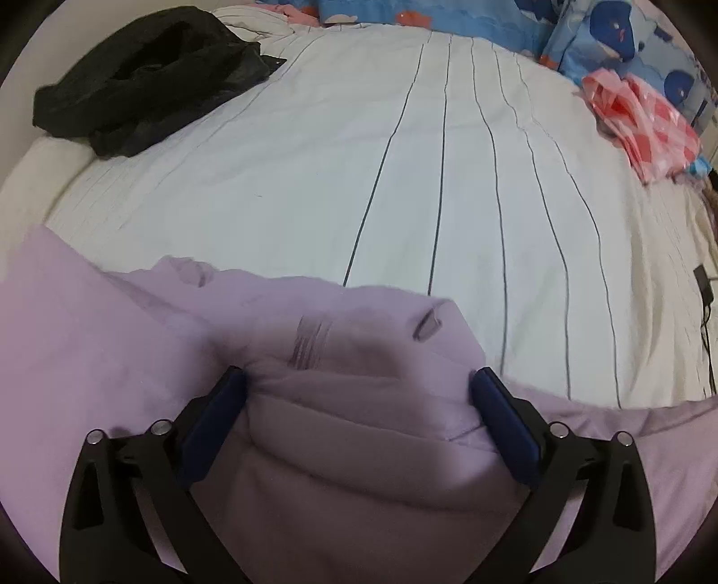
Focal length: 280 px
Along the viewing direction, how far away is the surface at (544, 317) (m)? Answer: 0.149
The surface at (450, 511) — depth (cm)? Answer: 7.7
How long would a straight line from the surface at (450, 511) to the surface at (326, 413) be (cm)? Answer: 6.5
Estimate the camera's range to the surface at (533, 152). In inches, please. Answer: 9.3
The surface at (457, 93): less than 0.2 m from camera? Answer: no
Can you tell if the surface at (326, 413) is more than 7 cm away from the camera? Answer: yes
